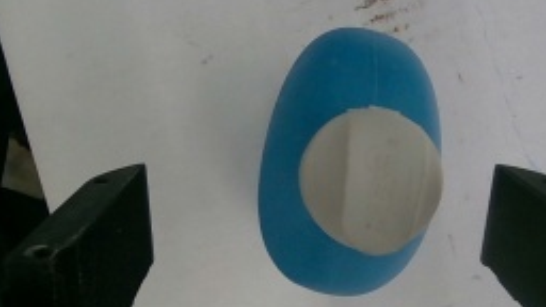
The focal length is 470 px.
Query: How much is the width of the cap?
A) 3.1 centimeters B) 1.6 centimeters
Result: A
